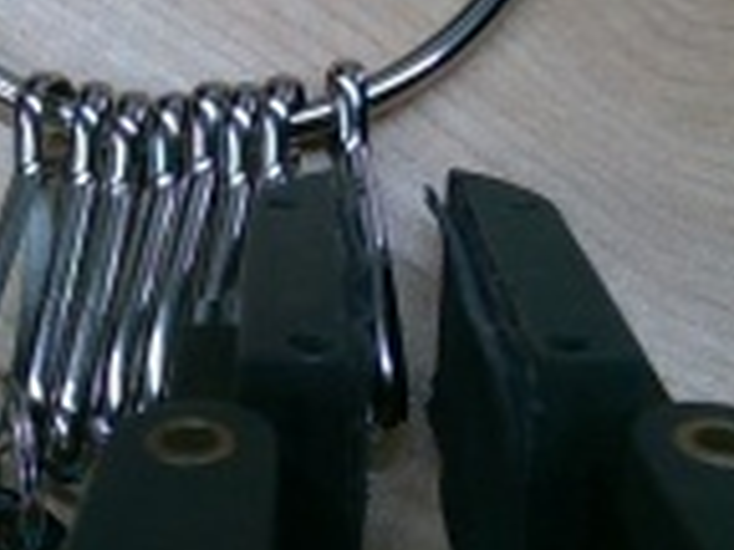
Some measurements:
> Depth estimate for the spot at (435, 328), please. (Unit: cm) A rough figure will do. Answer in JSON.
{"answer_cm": 10}
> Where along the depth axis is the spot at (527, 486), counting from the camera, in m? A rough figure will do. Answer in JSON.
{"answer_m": 0.07}
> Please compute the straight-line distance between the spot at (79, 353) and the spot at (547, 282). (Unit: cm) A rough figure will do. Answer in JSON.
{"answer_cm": 5}
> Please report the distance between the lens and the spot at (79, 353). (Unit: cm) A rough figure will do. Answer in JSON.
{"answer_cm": 11}
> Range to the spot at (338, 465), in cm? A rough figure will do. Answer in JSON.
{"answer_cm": 7}
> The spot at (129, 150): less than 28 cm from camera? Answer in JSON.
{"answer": true}
